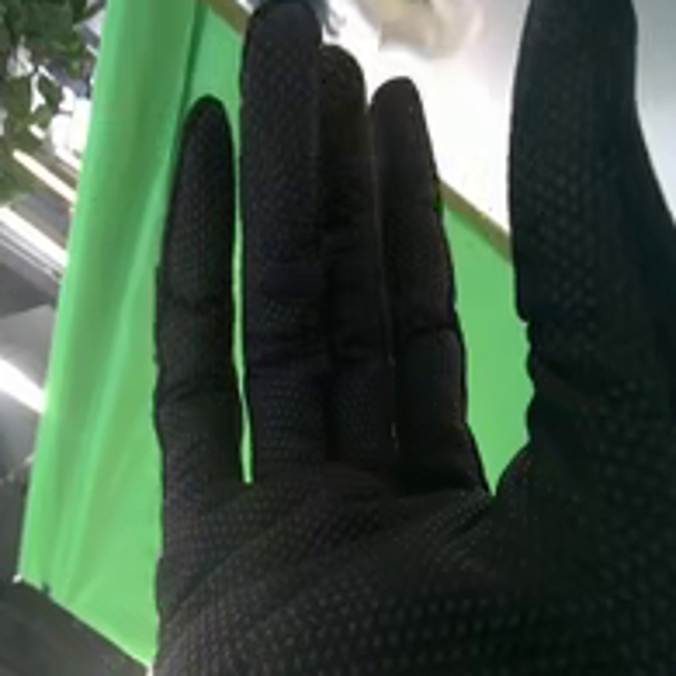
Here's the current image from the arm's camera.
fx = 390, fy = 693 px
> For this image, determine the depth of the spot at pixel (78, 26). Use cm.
235.1 centimetres
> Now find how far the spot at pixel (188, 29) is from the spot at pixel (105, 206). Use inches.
14.6 inches
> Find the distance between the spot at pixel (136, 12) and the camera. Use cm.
104.1 centimetres
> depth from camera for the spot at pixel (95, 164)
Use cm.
106.9 centimetres
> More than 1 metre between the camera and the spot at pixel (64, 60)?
yes
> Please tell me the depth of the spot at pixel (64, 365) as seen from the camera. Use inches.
43.5 inches
